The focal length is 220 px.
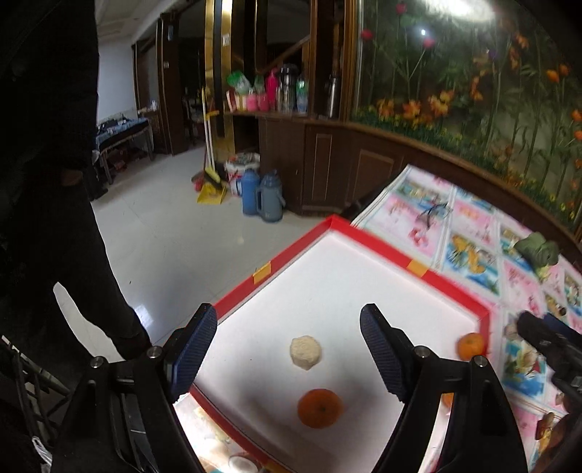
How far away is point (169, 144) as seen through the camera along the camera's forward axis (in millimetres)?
2862

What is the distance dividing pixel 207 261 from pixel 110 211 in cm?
154.0

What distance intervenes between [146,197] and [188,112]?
1949mm

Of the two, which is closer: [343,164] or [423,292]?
[423,292]

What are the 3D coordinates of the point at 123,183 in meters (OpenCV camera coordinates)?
(-2.234, -0.851, 2.340)

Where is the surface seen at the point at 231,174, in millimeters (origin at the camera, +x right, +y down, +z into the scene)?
(-458, -576, 1701)

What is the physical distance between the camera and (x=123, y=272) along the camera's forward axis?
1.23m

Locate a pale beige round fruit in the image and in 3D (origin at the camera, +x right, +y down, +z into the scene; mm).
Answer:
(305,352), at (14, 87, 170)

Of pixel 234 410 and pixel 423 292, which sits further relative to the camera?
pixel 423 292

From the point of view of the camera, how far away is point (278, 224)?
1.64 meters

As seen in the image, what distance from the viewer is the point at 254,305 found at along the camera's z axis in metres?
0.22

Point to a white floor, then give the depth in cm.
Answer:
(167, 236), 152.1 cm

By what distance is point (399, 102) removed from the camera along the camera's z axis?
99.3 centimetres

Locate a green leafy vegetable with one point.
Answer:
[538, 249]

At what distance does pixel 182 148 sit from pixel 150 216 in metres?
1.92

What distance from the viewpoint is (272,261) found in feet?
0.76

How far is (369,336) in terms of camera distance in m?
0.10

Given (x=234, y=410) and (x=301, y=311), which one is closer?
(x=234, y=410)

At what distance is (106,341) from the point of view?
0.83m

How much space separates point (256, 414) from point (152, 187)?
8.698ft
